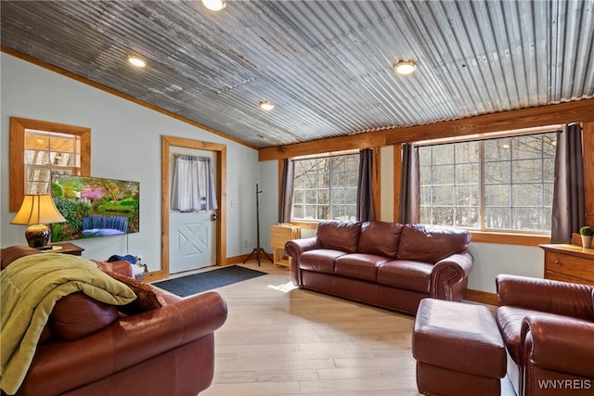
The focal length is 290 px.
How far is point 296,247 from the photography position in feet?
13.1

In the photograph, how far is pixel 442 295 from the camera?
9.29ft

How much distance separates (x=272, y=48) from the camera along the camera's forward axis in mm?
2602

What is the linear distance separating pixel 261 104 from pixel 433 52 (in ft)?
7.02

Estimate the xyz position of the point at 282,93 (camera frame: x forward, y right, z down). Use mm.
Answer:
(3422, -170, -1243)

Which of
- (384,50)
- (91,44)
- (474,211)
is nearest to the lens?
(384,50)

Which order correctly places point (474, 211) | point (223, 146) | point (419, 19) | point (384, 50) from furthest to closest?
point (223, 146) > point (474, 211) > point (384, 50) > point (419, 19)

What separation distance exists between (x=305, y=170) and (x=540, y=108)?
3.34m

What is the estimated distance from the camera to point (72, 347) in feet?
3.97

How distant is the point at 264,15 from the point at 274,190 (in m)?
3.62

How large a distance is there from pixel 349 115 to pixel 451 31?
5.77ft

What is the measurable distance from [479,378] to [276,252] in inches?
150

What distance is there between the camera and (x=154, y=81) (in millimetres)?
3508

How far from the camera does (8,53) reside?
3.17 m

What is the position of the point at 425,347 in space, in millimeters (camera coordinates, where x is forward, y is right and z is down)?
(1761, 784, 911)

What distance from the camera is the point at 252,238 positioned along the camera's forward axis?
5781 mm

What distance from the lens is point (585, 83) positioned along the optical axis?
8.48 feet

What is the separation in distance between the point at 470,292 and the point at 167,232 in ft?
14.0

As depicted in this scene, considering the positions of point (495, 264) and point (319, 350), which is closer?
point (319, 350)

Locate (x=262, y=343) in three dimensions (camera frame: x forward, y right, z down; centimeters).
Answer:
(246, -30, 124)

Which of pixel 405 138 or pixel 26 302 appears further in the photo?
pixel 405 138

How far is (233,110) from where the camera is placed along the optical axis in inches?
162
